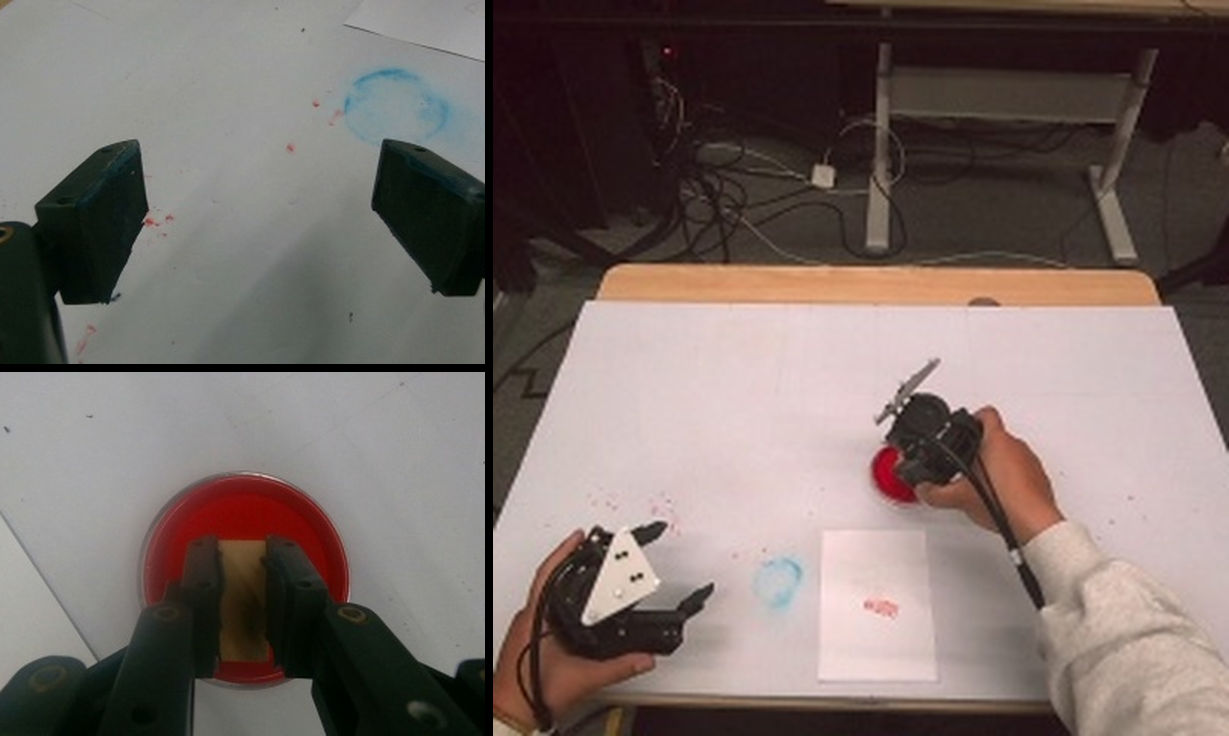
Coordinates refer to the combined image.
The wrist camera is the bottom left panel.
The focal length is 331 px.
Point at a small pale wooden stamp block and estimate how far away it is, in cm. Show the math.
Position in the image: (244, 603)
Opposite edges: (244, 540), (245, 662)
Span in pixels = √((245 − 244)² + (662 − 540)²) = 122 px
Real span ≈ 3.4 cm
Depth = focal length × real span / span in pixels = 331 × 3.4 / 122 = 9.2 cm
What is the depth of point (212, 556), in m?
0.088
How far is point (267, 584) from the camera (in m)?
0.091
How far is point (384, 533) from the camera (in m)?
0.143
